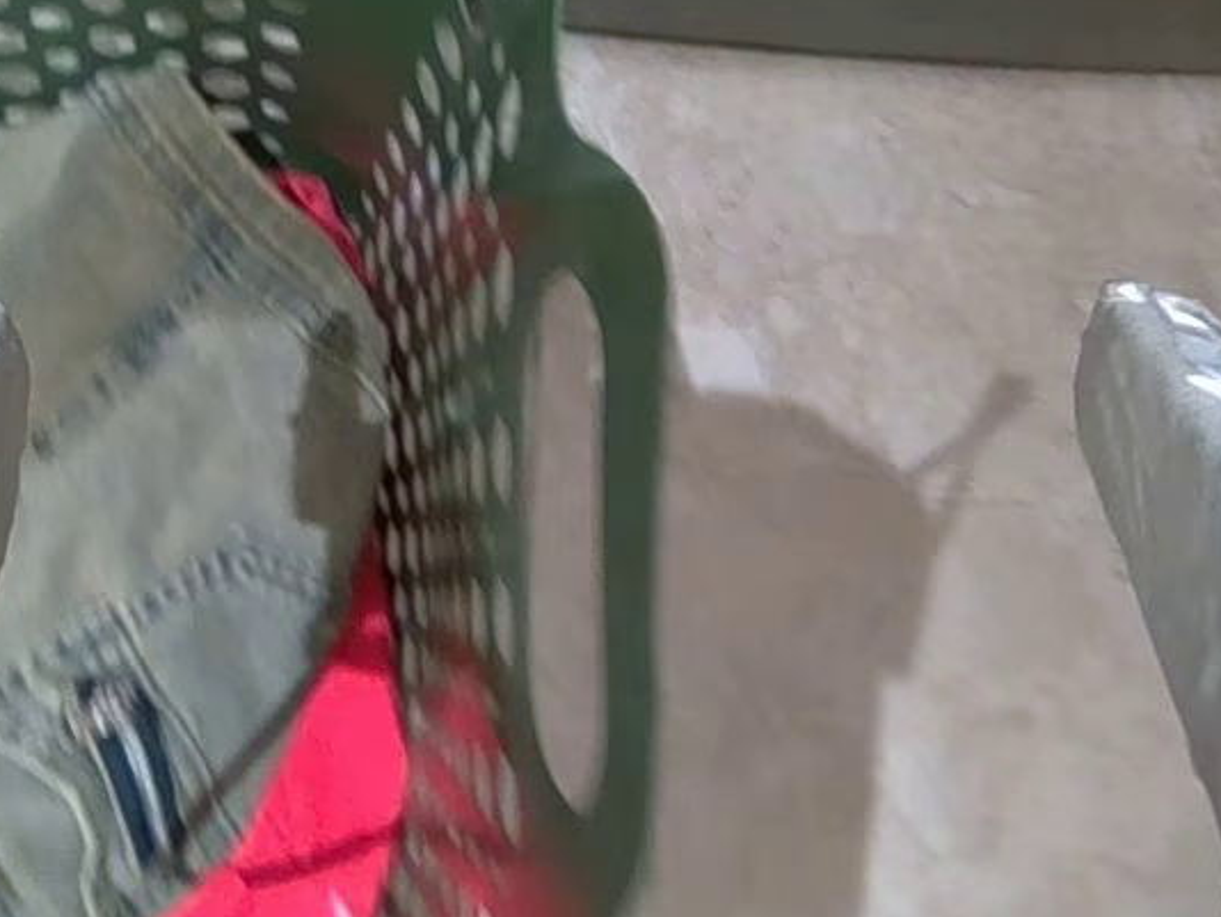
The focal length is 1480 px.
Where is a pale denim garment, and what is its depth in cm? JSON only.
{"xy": [177, 291], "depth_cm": 47.2}
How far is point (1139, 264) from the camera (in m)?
0.69
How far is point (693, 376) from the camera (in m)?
0.65
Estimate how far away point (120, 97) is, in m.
0.48
